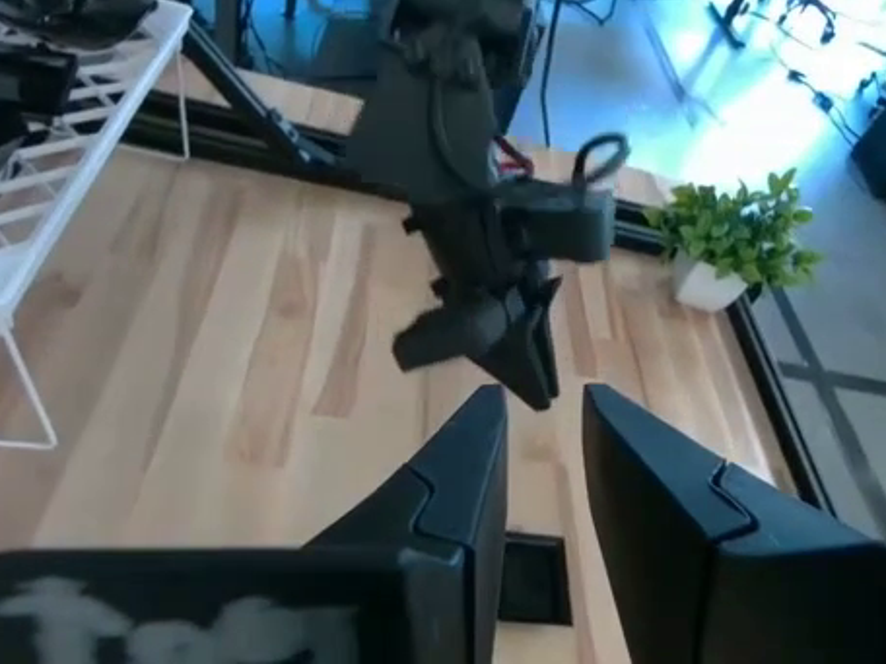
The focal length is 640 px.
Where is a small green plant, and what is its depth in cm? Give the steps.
Position in the image: (727, 228)
Endpoints: (665, 245), (798, 226)
Size in the image = √((798 - 665)² + (245 - 226)²) = 134 px
Physical size ≈ 13.1 cm
Distance = focal length × physical size / size in the image = 640 × 13.1 / 134 = 62.6 cm
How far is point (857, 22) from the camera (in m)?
4.396
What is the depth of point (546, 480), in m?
0.505
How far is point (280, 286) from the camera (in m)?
0.557
